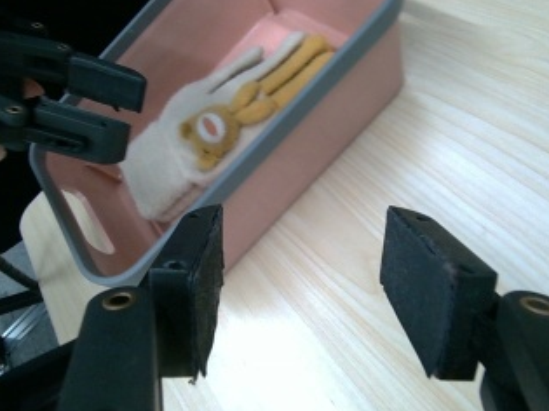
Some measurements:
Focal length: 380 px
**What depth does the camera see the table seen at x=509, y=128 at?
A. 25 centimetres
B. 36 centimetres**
A

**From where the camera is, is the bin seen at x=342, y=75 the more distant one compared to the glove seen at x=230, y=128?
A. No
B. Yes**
A

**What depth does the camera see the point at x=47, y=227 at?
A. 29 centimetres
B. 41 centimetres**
B

